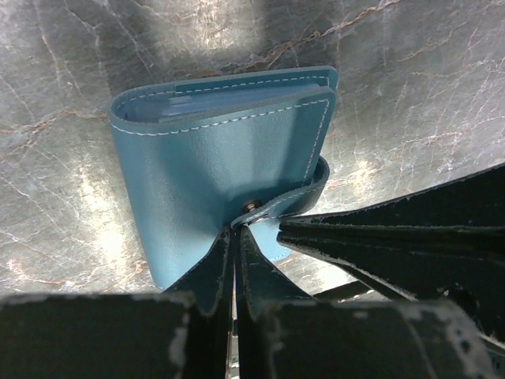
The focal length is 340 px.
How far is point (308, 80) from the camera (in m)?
0.12
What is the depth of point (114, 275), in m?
0.17
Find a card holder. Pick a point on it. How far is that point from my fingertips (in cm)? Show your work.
Where the fingertips would meet: pixel (235, 233), depth ≈ 14.9 cm
Card holder: pixel (218, 137), depth ≈ 10.9 cm
Forward = object depth − fingertip depth = 10.9 − 14.9 = -4.0 cm
Right of the fingertips ≈ -0.5 cm
Down from the fingertips ≈ -3.5 cm
Total distance = √(forward² + right² + down²) = √((-4.0)² + (-0.5)² + (-3.5)²) = 5.3 cm
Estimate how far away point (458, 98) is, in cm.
16.1
